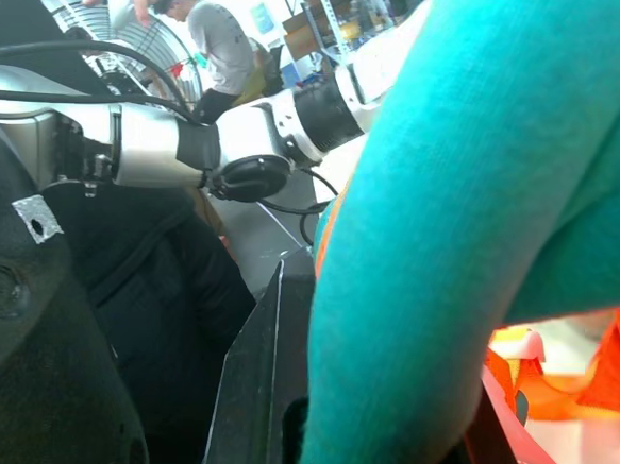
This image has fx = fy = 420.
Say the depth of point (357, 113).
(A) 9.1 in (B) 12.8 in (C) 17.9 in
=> B
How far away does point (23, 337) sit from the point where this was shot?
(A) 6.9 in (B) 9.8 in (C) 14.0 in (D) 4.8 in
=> A
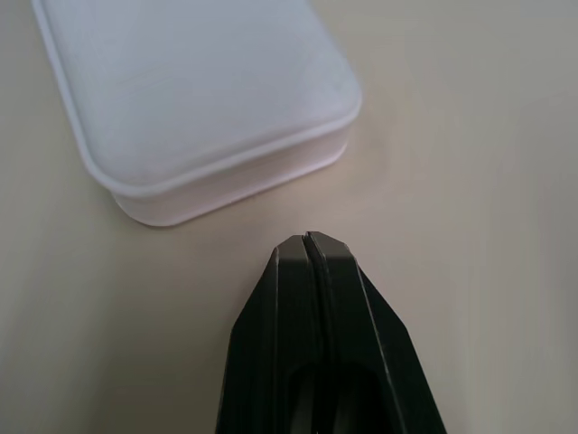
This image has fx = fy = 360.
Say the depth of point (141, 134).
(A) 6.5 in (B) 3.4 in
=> B
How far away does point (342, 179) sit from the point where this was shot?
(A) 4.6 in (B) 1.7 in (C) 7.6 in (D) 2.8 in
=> A
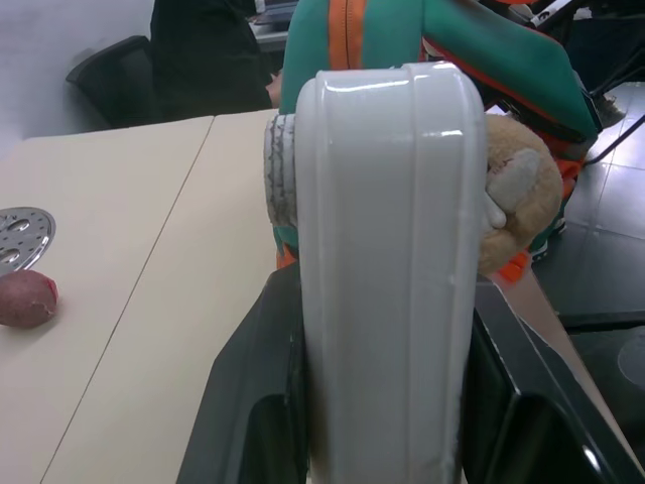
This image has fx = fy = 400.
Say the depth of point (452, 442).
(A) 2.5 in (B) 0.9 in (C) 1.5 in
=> A
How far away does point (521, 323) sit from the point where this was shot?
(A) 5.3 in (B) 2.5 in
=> B
